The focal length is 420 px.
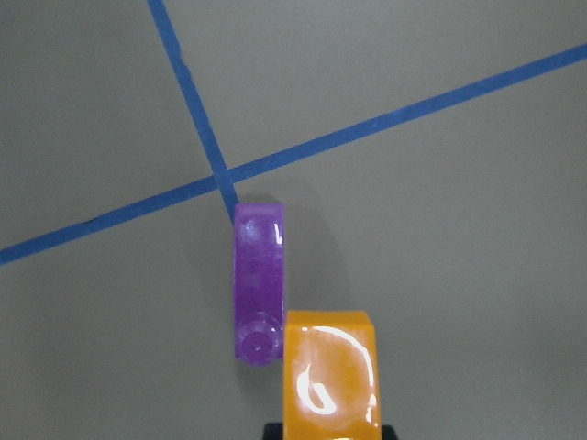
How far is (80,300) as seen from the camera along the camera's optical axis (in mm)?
292

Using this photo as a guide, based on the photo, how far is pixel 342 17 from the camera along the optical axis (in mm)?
283

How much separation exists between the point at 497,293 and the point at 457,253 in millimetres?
40

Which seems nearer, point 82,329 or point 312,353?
point 312,353

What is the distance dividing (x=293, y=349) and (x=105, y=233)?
19.7cm

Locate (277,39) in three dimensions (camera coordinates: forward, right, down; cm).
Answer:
(28.3, -1.1, -11.9)

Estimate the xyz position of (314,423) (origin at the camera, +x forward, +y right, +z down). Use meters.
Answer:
(0.139, 0.006, 0.068)

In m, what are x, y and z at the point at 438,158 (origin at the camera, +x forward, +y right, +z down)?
(0.289, 0.098, -0.041)

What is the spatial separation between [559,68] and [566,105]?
0.03 meters

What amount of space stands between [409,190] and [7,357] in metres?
0.30

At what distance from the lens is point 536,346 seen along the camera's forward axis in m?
0.30

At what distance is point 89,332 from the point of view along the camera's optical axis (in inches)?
11.56

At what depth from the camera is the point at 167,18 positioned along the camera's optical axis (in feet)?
0.92

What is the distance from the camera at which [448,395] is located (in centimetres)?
29.8

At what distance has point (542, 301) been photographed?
29.6 cm

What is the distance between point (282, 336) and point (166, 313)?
0.10 meters

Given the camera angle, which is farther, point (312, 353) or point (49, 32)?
point (49, 32)

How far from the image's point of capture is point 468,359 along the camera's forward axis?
29.7 cm

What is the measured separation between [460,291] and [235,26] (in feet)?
0.78

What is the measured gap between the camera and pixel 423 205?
0.955 feet
